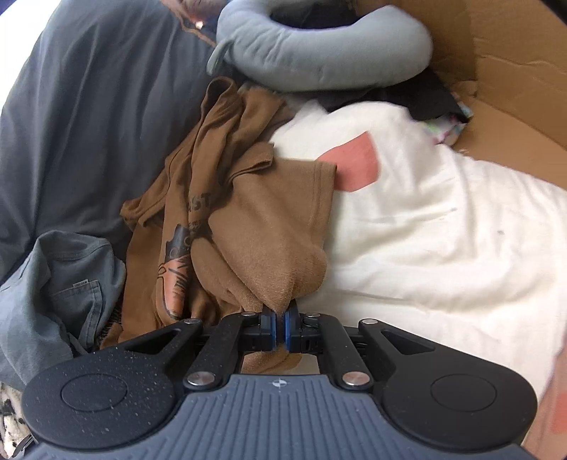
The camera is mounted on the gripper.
<question>Distance from camera to the spot at pixel 494,188: does it exceed 14 inches?</question>
<answer>no</answer>
<question>Tell me how far it is between the spot at pixel 494,188 and the spot at pixel 419,175. Use inches. A rough figure will do. Spell it out.</question>
<answer>three inches</answer>
<question>How far from the spot at pixel 413,180 is the spot at pixel 120,318 in inches? A rough figure will do. Spell it out.</question>
<answer>sixteen inches</answer>
<question>does the spot at pixel 413,180 sit closer to the lens than the spot at pixel 409,317 does</question>
<answer>no</answer>
<question>What's the depth to the spot at pixel 168,266 in inches? A rough figure will do. Spell it out.</question>
<answer>ten inches</answer>
<question>Find the distance between the spot at pixel 493,275 and the camera. Use inches. A rough figure will do. Spell it out.</question>
<answer>seven inches</answer>
<question>Which would the camera see as farther away: the spot at pixel 120,318 or the spot at pixel 419,175?</question>
<answer>the spot at pixel 120,318</answer>
